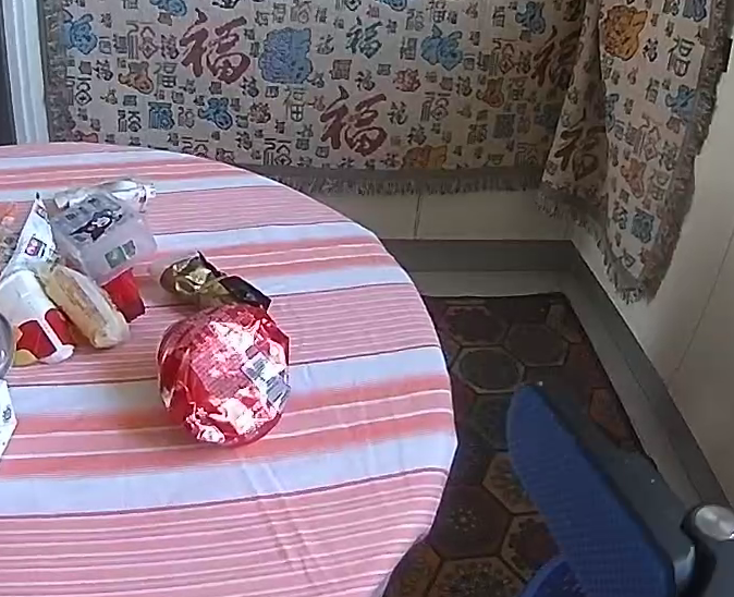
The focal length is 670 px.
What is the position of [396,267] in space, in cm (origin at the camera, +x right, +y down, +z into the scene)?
(2.5, -2.6, 57.0)

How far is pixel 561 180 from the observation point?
45.30 inches

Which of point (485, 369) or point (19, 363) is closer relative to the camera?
point (19, 363)

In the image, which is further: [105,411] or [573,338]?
[573,338]

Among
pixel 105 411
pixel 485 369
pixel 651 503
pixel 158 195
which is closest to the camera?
pixel 651 503

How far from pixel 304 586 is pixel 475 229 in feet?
3.316

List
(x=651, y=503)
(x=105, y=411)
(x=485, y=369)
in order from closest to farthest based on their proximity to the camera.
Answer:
(x=651, y=503)
(x=105, y=411)
(x=485, y=369)

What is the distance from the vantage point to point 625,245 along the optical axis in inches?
41.70

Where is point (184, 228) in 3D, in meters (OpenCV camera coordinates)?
(-0.162, -0.061, 0.580)

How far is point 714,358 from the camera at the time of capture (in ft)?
2.925

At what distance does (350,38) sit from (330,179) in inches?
10.15

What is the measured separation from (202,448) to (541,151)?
3.279 feet

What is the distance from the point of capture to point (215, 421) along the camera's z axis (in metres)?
0.370

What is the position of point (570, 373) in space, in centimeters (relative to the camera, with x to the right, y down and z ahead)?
(36.6, 14.1, 116.5)

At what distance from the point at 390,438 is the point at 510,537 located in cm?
55.5

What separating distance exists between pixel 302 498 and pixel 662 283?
0.847m

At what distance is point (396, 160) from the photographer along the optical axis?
1.173m

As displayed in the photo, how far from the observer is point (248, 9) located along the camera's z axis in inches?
38.24

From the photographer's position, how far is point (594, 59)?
1.037 meters

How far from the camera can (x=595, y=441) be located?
99 mm

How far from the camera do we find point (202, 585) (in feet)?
1.000

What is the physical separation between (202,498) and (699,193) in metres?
0.850

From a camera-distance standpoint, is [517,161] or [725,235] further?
[517,161]
